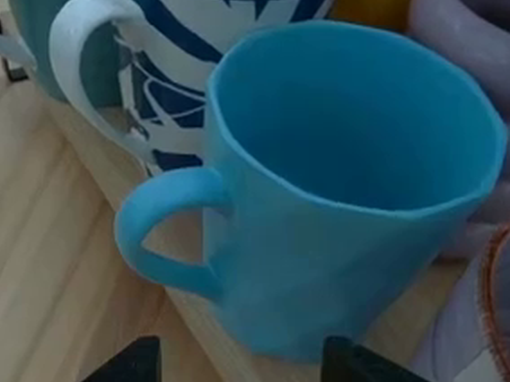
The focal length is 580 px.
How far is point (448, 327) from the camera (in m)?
0.136
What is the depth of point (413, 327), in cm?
23.3
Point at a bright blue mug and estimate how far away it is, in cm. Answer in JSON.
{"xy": [338, 173], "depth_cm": 22.4}
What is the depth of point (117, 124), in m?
0.249
